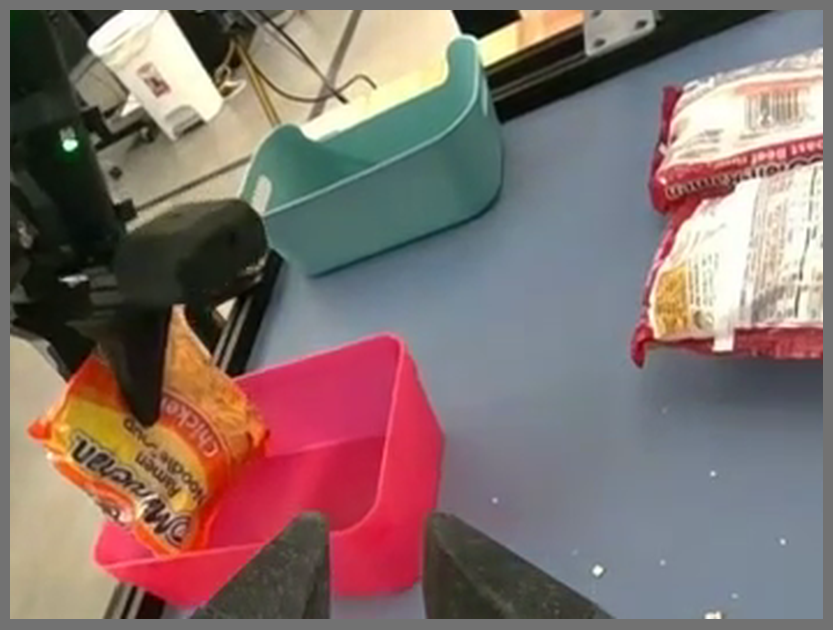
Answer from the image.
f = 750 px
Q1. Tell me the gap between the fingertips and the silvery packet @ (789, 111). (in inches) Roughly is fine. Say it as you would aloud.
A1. Sixteen inches.

